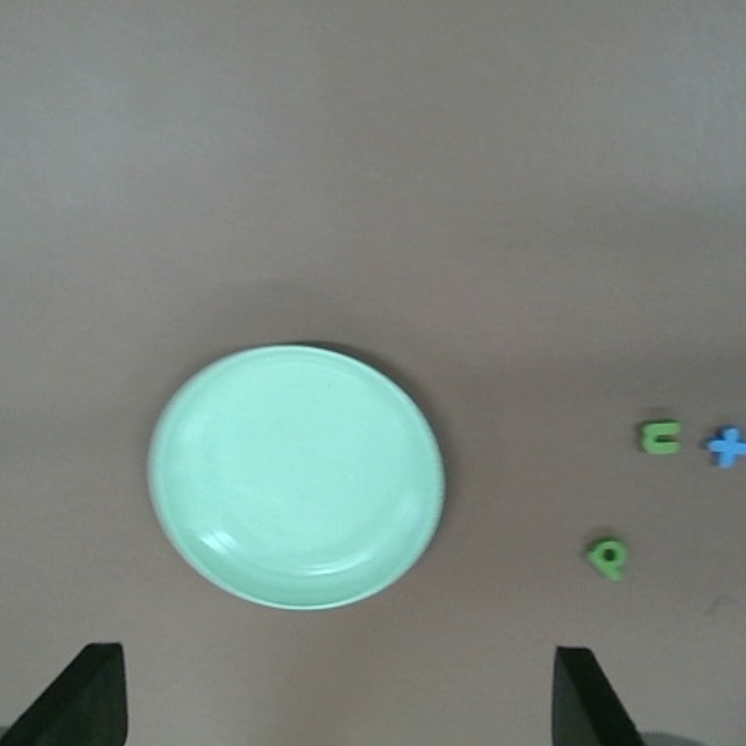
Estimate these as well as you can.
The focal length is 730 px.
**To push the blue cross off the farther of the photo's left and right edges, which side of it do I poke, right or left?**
right

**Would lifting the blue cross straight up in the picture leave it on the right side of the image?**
yes

